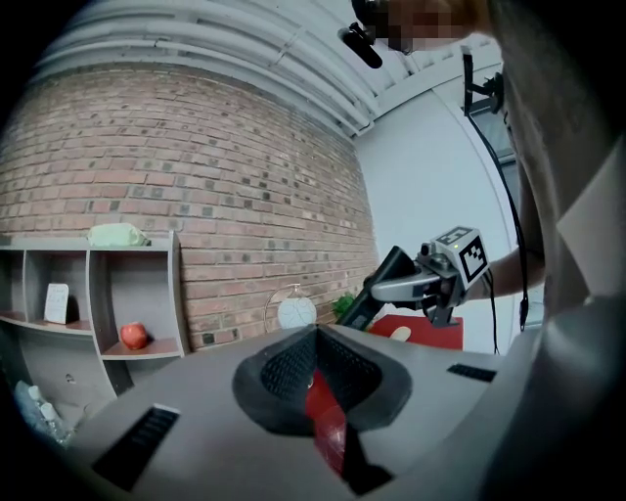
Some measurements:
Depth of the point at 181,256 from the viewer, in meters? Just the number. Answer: 0.413
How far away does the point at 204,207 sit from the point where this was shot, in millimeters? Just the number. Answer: 487
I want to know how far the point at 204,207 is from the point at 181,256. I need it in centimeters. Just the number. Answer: 20.6
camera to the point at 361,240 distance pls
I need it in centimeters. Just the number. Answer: 116.4
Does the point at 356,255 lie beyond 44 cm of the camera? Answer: yep
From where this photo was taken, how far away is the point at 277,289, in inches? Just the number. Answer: 24.9
